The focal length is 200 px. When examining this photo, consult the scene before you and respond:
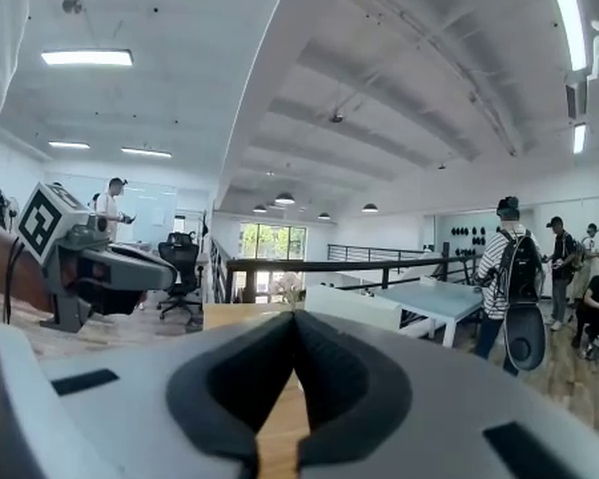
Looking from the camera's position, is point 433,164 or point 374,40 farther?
point 433,164

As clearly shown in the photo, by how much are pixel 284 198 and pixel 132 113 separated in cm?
424.5

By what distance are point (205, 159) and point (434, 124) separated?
5740 mm

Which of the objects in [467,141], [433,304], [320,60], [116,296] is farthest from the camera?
[467,141]

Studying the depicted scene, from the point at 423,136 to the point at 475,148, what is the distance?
158.5 centimetres

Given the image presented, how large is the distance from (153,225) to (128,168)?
1.80 metres

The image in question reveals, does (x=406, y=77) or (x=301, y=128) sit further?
(x=301, y=128)

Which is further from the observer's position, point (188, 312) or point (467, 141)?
point (467, 141)

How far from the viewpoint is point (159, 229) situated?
15.628 ft

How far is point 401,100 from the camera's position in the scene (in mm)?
2795

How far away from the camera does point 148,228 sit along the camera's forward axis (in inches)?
181.70

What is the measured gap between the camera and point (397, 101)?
108.98 inches

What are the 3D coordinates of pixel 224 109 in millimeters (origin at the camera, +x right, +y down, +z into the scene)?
(-1492, -2527, 3305)

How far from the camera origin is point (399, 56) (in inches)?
72.60

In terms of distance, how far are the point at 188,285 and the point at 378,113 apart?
446.1 centimetres

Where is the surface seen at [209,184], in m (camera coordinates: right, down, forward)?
(-2.500, -1.495, 5.123)

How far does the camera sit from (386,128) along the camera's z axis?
3.91 metres

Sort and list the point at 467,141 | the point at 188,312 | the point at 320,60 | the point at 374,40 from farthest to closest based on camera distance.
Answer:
the point at 467,141 > the point at 188,312 > the point at 320,60 > the point at 374,40

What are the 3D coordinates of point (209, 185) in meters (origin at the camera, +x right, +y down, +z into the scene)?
(-2.500, -1.458, 5.129)

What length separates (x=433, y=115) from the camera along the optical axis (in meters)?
3.02

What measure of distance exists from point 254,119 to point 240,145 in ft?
1.93

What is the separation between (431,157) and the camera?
504.7cm

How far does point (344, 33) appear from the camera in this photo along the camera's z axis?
1639mm
